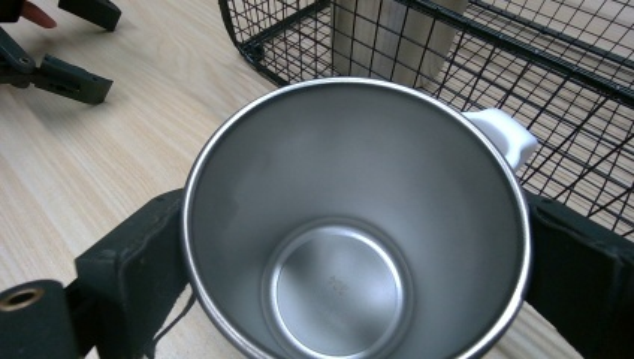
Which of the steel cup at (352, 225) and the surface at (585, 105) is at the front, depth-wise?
steel cup at (352, 225)
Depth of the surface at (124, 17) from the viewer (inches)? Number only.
12.1
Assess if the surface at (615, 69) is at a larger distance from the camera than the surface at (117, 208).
Yes
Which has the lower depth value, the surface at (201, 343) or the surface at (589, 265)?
surface at (589, 265)
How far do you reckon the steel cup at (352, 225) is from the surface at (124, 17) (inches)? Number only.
12.6
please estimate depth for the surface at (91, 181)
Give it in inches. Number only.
8.0
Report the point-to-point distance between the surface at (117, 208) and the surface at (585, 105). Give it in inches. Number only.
12.8
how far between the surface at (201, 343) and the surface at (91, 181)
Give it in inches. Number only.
5.0
